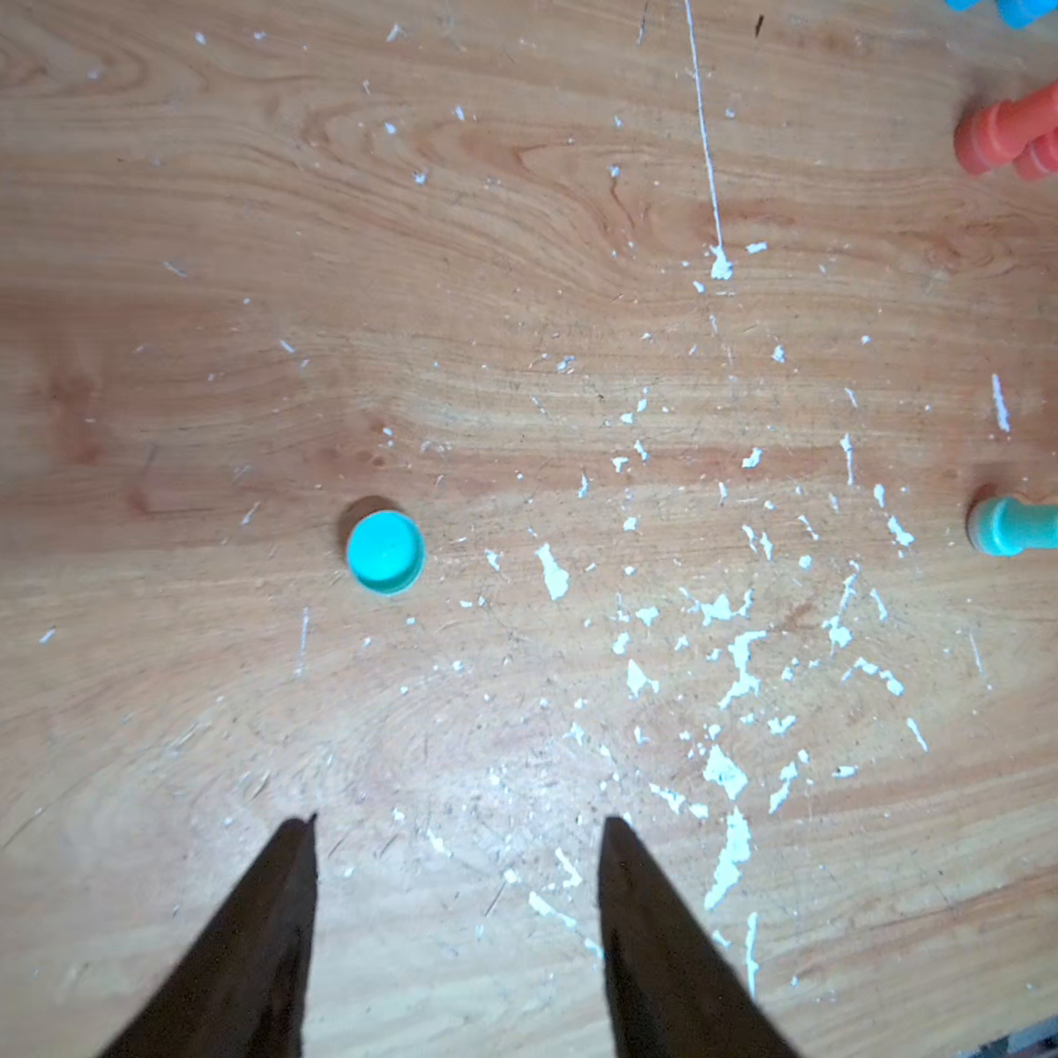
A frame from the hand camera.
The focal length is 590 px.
Input: How wide must the gripper open to fit around the teal cap at column 384, row 545? Reply in plain English.
Output: About 2.6 centimetres, judging by the image.
Input: How far into the scene is the teal cap at column 384, row 545, counting from the camera? Reply in plain English.
Output: Depth: 20.1 centimetres.
